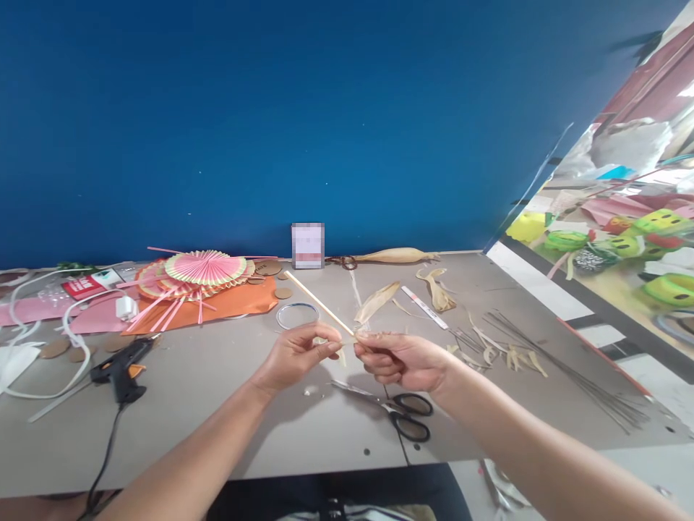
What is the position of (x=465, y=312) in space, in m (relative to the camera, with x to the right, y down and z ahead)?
(0.241, 0.143, 0.522)

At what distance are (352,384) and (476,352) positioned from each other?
230 millimetres

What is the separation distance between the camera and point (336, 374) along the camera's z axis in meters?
0.385

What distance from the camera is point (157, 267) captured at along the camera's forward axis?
1.593ft

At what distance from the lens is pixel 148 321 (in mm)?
420

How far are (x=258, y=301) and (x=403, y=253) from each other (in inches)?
15.14

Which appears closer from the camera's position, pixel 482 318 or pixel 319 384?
pixel 319 384

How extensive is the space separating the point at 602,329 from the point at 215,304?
0.820 metres

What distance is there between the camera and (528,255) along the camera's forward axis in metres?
0.620

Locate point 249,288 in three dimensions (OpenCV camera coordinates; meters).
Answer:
(-0.225, 0.086, 0.514)

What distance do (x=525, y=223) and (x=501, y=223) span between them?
46mm

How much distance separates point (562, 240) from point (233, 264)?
2.484 ft

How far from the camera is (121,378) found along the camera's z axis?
12.58 inches

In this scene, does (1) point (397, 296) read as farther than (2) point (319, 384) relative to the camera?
Yes

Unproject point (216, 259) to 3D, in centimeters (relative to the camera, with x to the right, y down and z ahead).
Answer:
(-30.7, -0.3, 51.3)

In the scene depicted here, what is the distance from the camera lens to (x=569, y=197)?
730 millimetres

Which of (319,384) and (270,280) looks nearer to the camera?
(319,384)

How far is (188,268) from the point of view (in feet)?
1.518

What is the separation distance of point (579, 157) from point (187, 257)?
3202 mm

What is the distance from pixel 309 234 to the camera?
21.94 inches

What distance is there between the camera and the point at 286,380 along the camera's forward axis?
0.859ft
